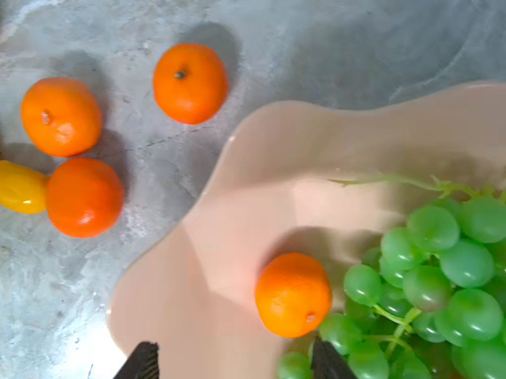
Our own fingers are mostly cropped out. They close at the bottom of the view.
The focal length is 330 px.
Q: Tell me the sideways offset of the peach fruit bowl at (258, 189) relative to the end effector. (in meters)
A: 0.015 to the right
Q: What's the distance from my viewpoint to the peach fruit bowl at (258, 189)? (in meters) Digits only.
A: 0.165
Q: Give the up/down error between the gripper's forward axis and the peach fruit bowl at (258, 189), measured in the wrist camera view. (in meters)
A: 0.008 up
